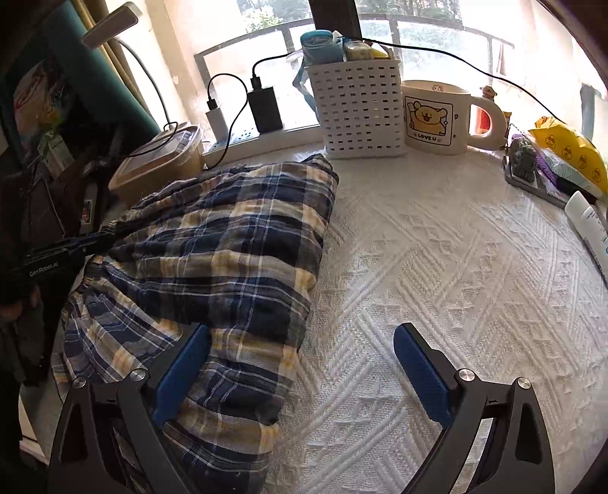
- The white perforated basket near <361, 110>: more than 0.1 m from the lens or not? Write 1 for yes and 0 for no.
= 1
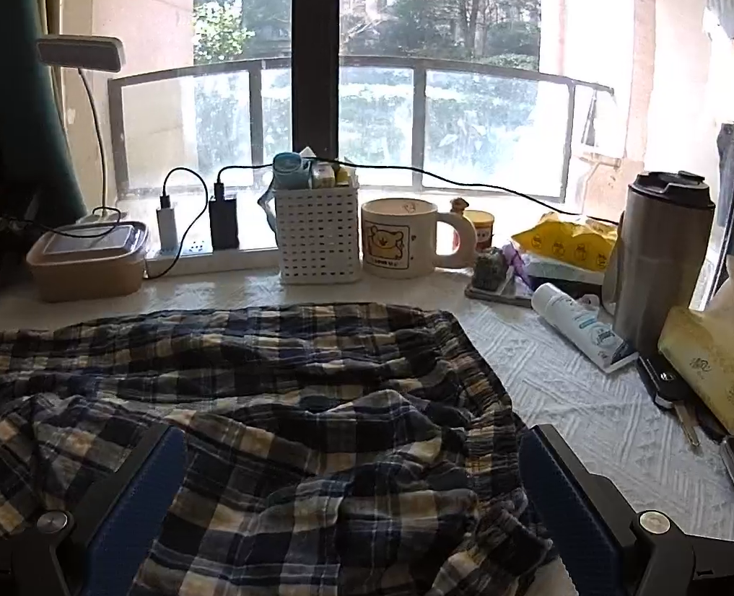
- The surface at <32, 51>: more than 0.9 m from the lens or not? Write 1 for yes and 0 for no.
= 0
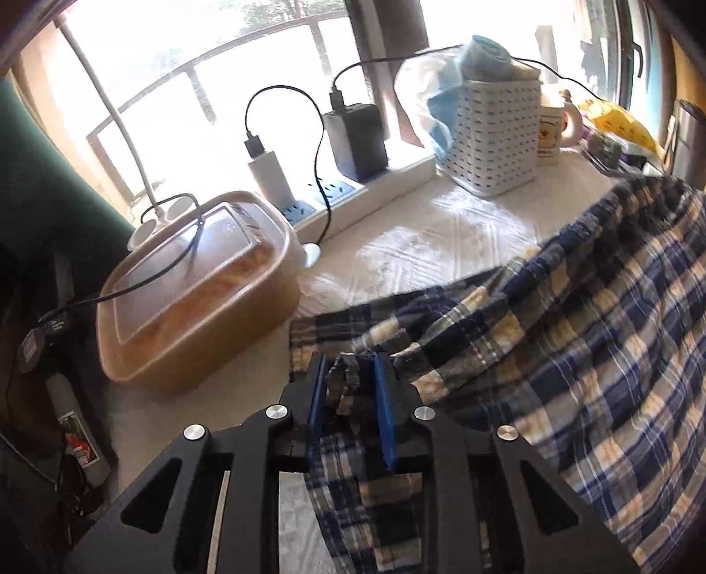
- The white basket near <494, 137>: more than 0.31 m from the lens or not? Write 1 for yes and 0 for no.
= 0
